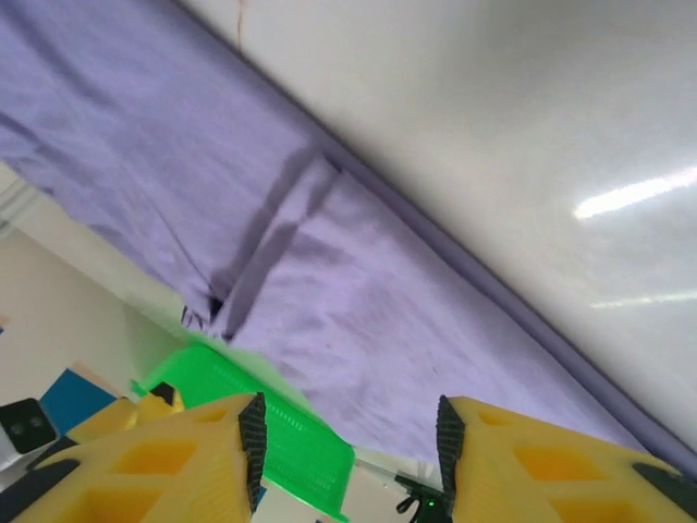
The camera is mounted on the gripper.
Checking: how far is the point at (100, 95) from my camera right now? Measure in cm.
about 17.2 centimeters
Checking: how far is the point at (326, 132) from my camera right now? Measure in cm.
about 12.3 centimeters
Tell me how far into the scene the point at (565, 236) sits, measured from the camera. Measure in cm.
about 10.9 centimeters
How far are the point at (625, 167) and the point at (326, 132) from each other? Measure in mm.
about 75 millimeters
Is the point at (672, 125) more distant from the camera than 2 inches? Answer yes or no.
yes
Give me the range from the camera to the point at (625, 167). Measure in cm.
about 8.6 centimeters
